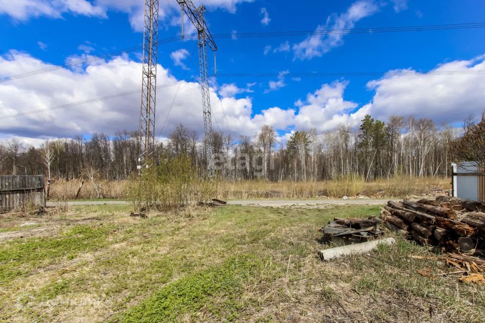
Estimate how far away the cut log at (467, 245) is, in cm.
351.8
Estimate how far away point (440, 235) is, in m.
3.77
